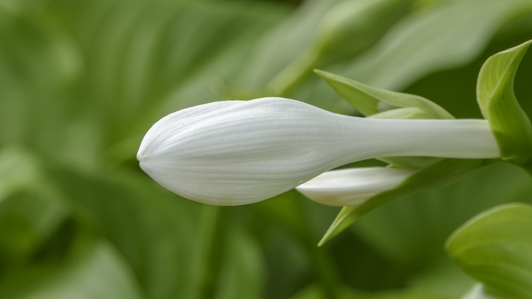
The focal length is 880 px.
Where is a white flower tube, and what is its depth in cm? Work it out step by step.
Location: (286, 146)
Opposite edges: (136, 156), (489, 133)
Apparent size = √((489 − 136)² + (156 − 133)²) = 354 px
True size ≈ 9.3 cm
Distance from the camera = focal length × true size / apparent size = 880 × 9.3 / 354 = 23.1 cm
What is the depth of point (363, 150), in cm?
23.9
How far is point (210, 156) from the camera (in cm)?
22.5
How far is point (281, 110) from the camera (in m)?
0.235
